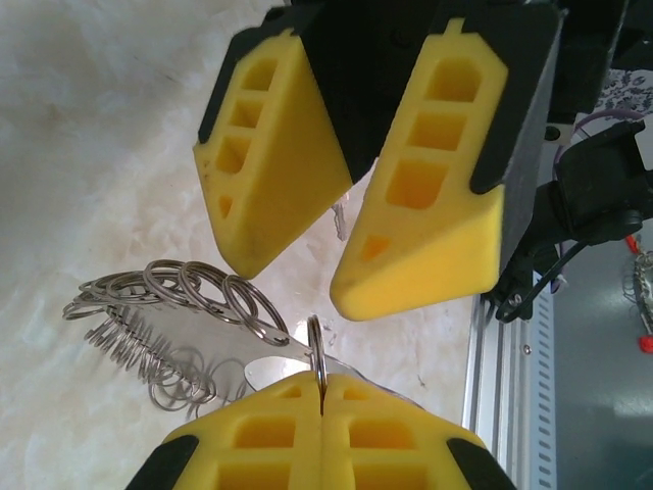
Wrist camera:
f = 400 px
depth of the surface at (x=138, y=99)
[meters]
Roughly 0.264 meters from the viewpoint.
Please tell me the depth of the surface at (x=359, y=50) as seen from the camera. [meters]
Roughly 0.124 meters from the viewpoint.
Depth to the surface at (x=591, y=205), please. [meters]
Roughly 0.339 meters.
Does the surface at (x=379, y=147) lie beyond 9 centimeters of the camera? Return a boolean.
True
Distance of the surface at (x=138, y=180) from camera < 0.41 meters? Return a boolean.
True
